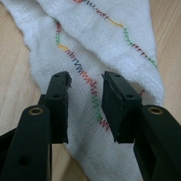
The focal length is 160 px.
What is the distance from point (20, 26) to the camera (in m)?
0.124

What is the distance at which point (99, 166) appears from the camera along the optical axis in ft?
0.317

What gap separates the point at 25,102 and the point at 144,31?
0.309ft

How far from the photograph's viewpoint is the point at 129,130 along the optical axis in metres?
0.077

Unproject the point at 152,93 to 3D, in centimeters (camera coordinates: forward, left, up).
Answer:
(10.0, -3.6, -0.2)

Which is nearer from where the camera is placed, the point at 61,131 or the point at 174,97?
the point at 61,131

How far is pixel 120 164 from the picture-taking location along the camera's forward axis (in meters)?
0.090

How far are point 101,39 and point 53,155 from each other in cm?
8.0

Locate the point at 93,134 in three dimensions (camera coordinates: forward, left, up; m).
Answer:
(0.094, -0.002, -0.025)

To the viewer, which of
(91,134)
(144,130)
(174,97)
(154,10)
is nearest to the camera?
(144,130)

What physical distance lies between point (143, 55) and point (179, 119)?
0.163 feet

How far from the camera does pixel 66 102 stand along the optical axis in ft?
0.278

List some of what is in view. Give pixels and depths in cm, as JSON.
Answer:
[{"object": "cloth", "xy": [91, 64], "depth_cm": 10.6}]

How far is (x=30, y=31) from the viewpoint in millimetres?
124

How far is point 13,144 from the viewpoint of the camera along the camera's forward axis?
0.165 feet

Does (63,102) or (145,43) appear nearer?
(63,102)

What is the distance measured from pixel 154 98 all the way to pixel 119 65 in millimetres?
28

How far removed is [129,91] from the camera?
7.7 cm
